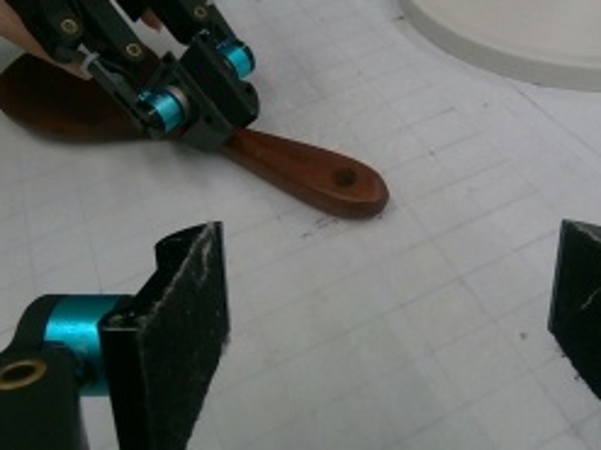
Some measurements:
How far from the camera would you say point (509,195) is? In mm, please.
203
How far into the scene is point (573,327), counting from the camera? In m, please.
0.093
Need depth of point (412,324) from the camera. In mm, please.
175
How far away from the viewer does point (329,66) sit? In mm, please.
272
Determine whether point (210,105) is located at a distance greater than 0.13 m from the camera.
yes
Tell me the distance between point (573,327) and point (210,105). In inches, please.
6.5
